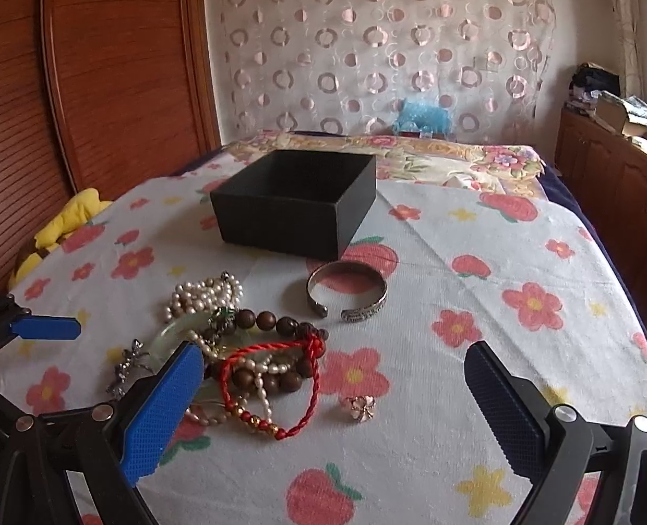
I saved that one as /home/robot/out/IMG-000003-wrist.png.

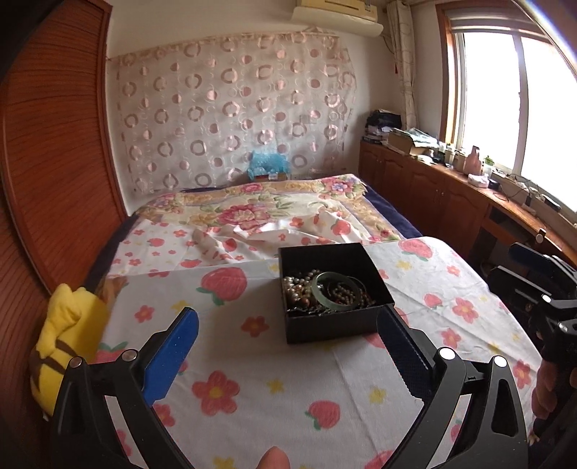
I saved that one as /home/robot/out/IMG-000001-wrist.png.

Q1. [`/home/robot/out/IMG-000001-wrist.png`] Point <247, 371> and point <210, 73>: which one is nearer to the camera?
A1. I'd say point <247, 371>.

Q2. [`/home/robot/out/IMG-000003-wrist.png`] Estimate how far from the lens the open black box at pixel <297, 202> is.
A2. I'd estimate 25.2 cm.

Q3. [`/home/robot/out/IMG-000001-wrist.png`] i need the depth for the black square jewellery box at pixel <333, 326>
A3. Somewhere near 23.5 cm.

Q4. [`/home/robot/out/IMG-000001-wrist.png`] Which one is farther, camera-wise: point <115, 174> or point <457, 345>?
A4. Point <115, 174>.

